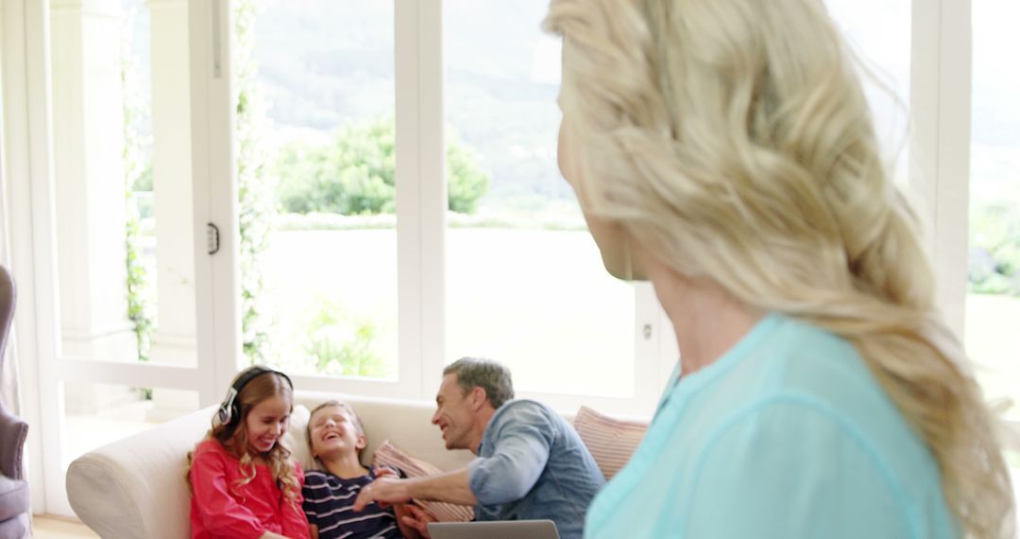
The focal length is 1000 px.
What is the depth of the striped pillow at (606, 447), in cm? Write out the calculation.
Edges: (573, 420), (643, 439)
Real size: about 20.5 cm
Apparent size = sqrt((643 - 573)^2 + (439 - 420)^2) = 73 px
Distance from the camera = focal length * real size / apparent size = 1000 * 20.5 / 73 = 280.8 cm
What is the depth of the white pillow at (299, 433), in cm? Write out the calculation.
Edges: (299, 404), (304, 470)
Real size: about 20.7 cm
Apparent size = sqrt((304 - 299)^2 + (470 - 404)^2) = 66 px
Distance from the camera = focal length * real size / apparent size = 1000 * 20.7 / 66 = 313.6 cm
